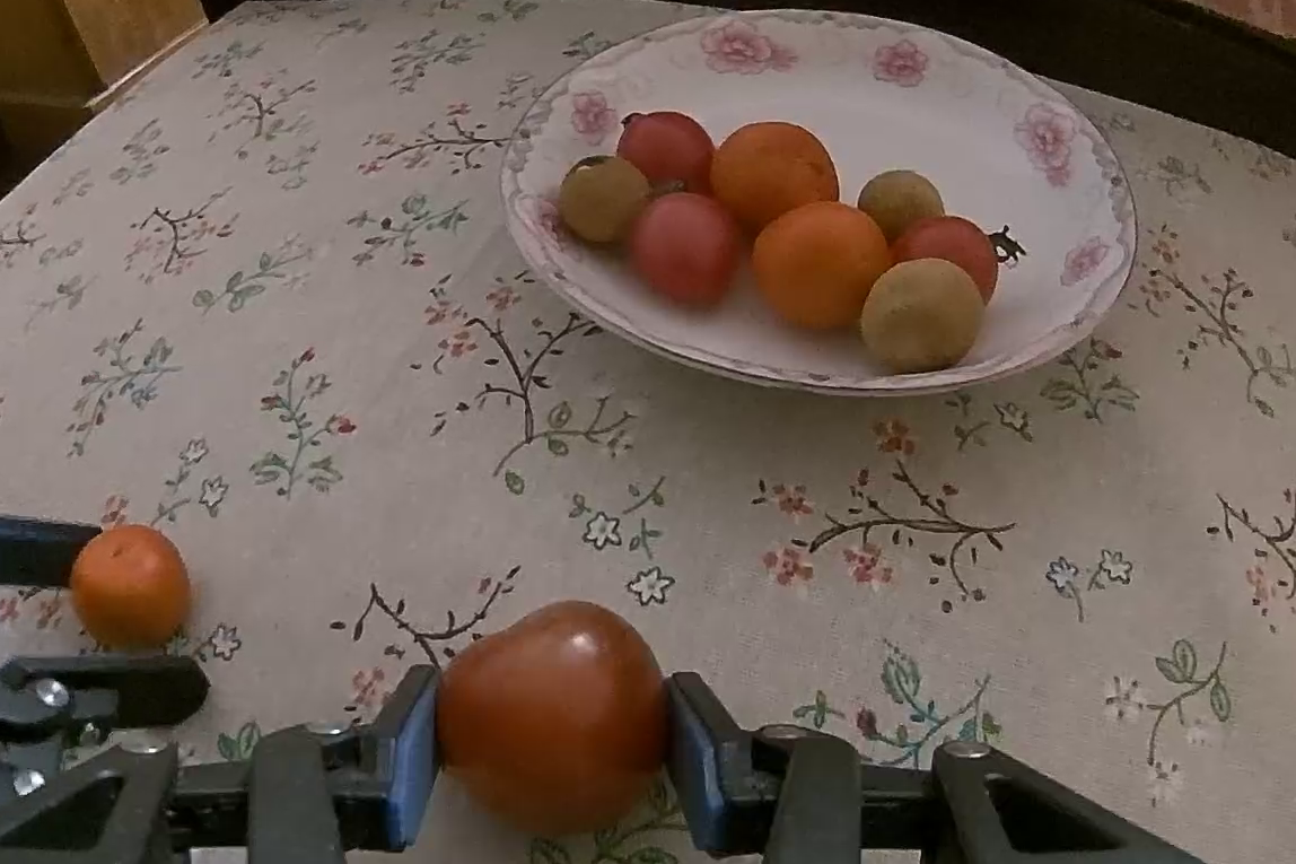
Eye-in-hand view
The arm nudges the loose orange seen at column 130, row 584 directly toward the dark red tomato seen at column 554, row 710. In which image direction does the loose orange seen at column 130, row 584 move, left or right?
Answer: right
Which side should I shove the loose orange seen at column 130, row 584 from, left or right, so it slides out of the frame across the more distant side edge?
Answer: left
